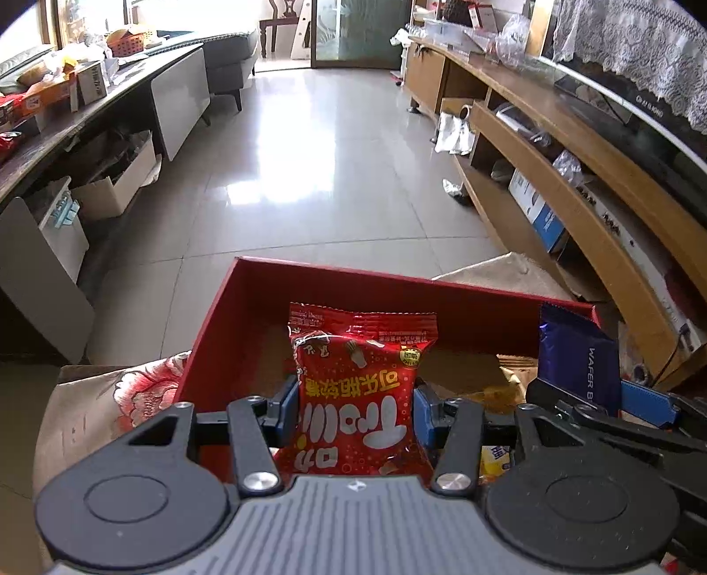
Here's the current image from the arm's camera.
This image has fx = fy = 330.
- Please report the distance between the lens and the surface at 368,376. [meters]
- 0.137 m
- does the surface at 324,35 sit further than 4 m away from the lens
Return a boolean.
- False
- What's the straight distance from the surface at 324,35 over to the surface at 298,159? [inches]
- 67.1 in
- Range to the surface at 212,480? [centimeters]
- 5.8 cm
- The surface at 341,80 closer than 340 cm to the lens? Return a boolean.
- True
